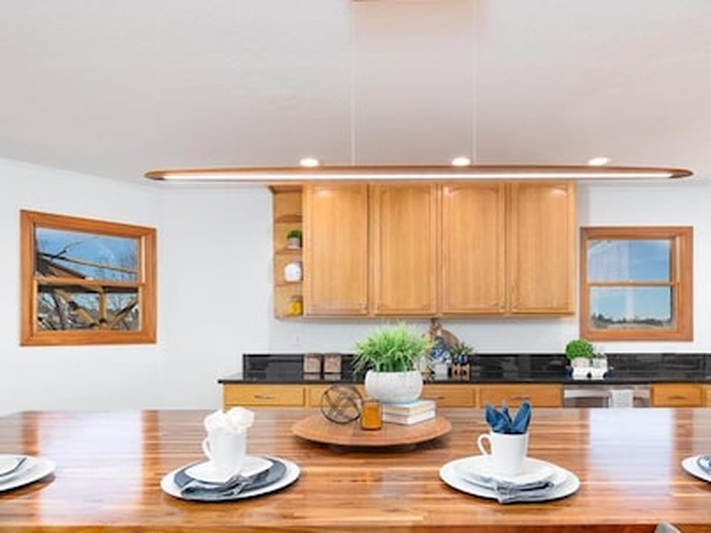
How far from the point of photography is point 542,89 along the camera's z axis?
236 cm

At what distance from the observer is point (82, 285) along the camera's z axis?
4.38 m

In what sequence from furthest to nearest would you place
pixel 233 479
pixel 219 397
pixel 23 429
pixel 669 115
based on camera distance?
pixel 219 397 → pixel 669 115 → pixel 23 429 → pixel 233 479

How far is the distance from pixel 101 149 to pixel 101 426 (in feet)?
7.63

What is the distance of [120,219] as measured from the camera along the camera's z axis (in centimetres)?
455

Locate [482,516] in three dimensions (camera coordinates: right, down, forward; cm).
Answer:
(28, 56, 99)

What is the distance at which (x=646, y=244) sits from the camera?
13.2 feet

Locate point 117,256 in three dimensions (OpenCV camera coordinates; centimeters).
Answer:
(-199, -6, 457)

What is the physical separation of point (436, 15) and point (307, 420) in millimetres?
1637

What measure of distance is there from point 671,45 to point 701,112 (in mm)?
840

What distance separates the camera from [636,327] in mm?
3926

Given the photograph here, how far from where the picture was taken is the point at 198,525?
3.46ft

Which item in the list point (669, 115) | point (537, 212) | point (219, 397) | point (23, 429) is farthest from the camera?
point (219, 397)

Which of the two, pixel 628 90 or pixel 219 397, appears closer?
pixel 628 90

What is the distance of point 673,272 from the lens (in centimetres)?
392

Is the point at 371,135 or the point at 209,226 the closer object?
the point at 371,135

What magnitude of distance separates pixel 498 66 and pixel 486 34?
251mm

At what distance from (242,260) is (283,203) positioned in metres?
0.65

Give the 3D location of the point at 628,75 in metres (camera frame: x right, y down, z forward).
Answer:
(1.30, -0.91, 2.16)

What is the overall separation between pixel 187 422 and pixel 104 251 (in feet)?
9.66

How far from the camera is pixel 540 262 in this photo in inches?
147

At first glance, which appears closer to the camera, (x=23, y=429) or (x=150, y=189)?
(x=23, y=429)

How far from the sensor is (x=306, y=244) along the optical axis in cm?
409
